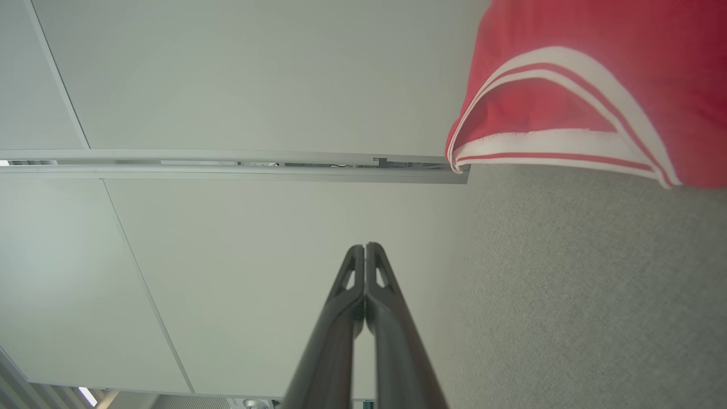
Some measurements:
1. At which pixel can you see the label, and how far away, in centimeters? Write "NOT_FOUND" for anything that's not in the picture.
NOT_FOUND
